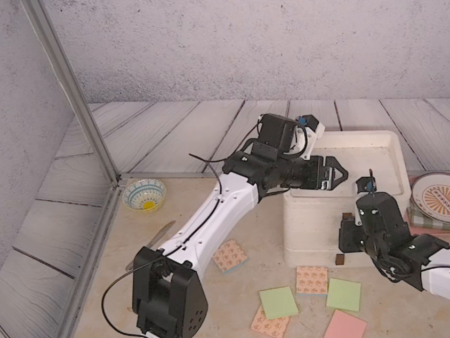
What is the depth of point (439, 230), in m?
1.094
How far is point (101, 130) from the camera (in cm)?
115.0
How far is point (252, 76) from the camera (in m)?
1.036
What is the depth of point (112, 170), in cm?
124.5
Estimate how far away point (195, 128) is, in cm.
115.4
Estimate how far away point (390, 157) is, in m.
0.941
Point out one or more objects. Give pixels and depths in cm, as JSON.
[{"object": "small patterned bowl", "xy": [145, 195], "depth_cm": 117.4}]
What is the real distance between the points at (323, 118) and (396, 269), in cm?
61.2
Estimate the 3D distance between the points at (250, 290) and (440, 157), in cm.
71.5
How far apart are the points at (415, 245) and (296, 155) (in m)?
0.273
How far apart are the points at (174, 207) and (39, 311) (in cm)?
41.6
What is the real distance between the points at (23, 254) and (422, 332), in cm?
88.8
